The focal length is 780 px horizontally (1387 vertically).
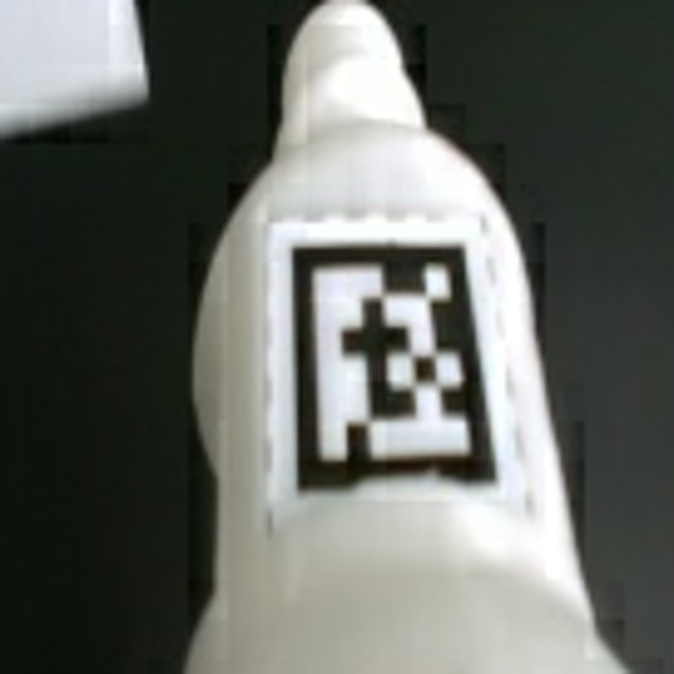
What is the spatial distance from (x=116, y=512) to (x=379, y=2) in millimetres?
138

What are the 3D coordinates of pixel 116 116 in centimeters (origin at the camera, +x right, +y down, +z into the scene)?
(-6.8, -3.8, 24.7)

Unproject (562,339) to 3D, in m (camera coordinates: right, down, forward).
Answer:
(0.068, 0.000, 0.235)

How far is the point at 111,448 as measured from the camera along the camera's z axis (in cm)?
20.7

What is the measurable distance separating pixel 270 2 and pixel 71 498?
0.121m

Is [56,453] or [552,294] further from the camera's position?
[552,294]

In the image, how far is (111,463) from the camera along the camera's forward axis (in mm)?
206

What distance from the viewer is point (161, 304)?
0.737 feet

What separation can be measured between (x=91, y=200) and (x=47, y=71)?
0.108 feet

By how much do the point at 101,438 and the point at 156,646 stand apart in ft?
0.123

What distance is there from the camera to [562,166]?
0.853 ft

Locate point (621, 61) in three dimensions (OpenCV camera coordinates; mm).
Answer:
(102, -55, 281)

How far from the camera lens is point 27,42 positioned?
0.252 metres

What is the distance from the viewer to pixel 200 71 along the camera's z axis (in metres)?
0.257

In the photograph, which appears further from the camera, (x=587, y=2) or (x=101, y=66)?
(x=587, y=2)

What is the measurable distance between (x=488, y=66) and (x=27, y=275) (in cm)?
15.4

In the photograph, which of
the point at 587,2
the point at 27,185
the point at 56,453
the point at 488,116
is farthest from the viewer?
the point at 587,2

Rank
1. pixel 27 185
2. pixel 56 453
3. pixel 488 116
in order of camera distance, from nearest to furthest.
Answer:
1. pixel 56 453
2. pixel 27 185
3. pixel 488 116

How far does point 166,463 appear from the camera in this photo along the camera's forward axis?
0.207 metres

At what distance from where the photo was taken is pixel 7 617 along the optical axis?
0.189 meters

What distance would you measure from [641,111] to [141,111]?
169 mm

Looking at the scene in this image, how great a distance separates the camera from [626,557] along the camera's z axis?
0.212 meters

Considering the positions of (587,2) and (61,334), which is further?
(587,2)
